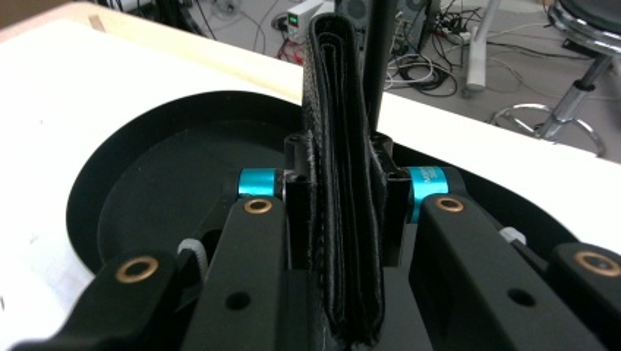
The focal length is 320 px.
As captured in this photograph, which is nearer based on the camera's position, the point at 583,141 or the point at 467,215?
the point at 467,215

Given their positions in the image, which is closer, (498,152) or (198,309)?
(198,309)

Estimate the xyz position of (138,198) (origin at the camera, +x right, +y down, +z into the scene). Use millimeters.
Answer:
(-113, 15, 209)

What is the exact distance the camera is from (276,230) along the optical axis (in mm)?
69

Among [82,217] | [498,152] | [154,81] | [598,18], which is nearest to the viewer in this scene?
[82,217]

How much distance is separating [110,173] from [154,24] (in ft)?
0.95

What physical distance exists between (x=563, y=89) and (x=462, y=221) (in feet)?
5.50

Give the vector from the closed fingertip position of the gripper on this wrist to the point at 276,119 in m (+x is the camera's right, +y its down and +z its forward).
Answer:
(-0.034, -0.049, 0.127)

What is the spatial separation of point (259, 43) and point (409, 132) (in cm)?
161.6

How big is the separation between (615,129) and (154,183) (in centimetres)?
157.3

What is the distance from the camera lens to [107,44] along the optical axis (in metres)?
0.35

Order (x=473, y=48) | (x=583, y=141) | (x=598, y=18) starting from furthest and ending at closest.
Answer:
(x=473, y=48)
(x=583, y=141)
(x=598, y=18)

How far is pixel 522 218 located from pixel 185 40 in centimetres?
38.5

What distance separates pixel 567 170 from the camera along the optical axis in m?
0.24

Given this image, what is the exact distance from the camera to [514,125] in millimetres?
1095

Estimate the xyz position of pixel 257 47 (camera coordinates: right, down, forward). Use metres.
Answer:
(-0.279, -0.672, 1.670)

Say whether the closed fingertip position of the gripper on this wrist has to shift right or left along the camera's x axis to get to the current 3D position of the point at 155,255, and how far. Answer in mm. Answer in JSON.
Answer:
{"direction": "left", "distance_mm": 39}

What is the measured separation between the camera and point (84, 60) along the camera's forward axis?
32.8 cm

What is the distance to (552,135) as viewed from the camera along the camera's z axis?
37.10 inches

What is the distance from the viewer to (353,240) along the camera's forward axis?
86 millimetres

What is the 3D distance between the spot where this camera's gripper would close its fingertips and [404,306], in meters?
0.09

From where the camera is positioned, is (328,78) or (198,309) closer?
(198,309)

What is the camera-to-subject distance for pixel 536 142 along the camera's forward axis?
0.26 m

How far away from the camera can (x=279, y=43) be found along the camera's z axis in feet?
5.52

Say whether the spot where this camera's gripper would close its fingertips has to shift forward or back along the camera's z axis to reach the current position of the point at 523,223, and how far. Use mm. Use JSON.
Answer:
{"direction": "forward", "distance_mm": 59}

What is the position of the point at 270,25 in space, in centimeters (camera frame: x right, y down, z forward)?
(-22.7, -85.6, 181.2)

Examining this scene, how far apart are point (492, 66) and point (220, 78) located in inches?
60.42
